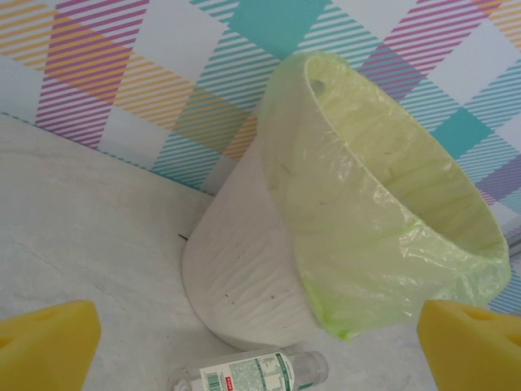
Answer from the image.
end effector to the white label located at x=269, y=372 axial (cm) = 16
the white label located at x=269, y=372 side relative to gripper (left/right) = right
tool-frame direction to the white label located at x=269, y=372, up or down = down
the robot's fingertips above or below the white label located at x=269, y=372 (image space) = above
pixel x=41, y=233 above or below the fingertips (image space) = above
